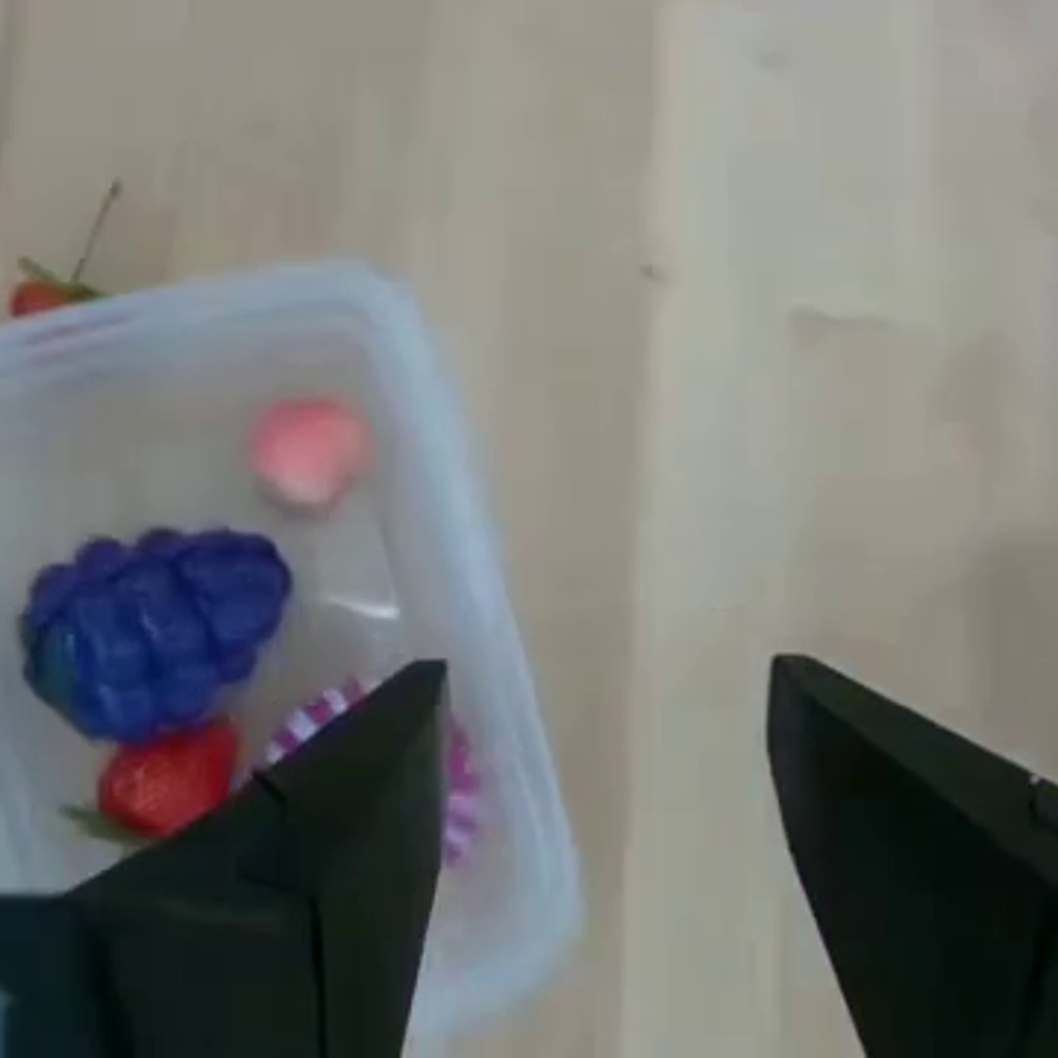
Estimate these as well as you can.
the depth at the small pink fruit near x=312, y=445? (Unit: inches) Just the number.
9.4
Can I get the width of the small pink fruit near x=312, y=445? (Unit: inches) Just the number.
1.1
